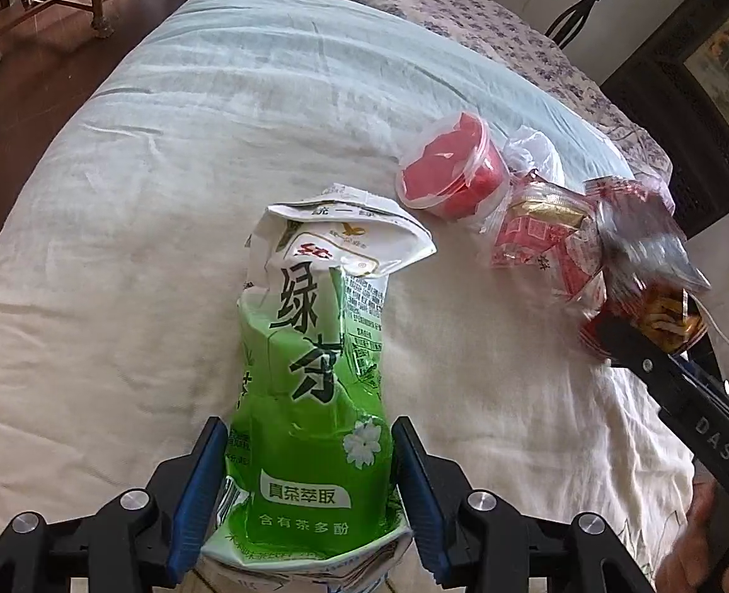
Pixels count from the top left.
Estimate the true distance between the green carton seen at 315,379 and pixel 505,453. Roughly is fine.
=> 106mm.
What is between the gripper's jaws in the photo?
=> A crumpled green tea carton
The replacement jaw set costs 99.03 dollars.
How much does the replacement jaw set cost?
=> The replacement jaw set costs 99.03 dollars.
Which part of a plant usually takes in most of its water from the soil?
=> The roots
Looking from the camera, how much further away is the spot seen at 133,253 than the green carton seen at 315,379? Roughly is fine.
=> 36mm.
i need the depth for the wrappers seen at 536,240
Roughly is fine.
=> 170mm.
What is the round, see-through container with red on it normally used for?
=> Holding food or drink
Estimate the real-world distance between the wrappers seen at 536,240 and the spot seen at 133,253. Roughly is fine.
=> 174mm.
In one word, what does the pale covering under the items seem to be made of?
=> Fabric
